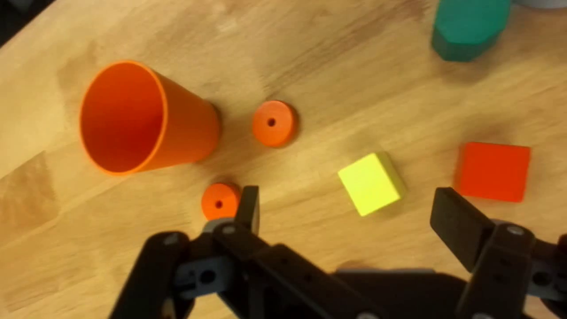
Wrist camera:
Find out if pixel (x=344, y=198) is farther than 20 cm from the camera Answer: yes
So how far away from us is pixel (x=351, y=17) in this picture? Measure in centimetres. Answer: 24.6 cm
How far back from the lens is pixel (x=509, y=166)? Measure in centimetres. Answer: 18.5 cm
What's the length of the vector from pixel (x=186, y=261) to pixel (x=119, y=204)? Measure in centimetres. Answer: 26.0 cm
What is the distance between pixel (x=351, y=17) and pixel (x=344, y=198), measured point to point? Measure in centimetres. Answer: 13.7 cm
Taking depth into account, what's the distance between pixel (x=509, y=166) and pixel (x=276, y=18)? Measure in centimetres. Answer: 19.9 cm
